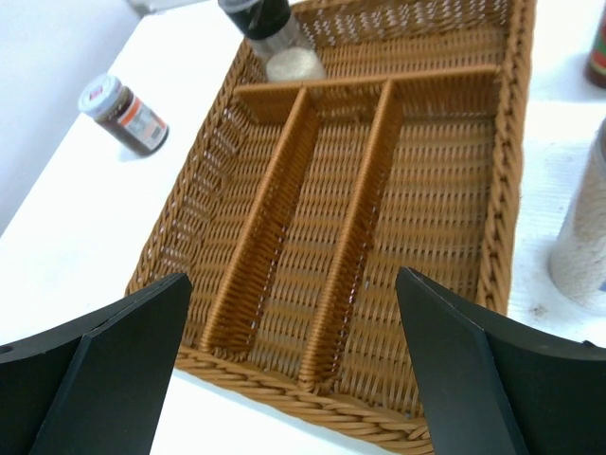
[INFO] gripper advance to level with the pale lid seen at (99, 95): 0.331 meters
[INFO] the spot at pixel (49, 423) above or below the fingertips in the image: below
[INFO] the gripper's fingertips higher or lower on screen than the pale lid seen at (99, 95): lower
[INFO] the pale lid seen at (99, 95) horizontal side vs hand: left
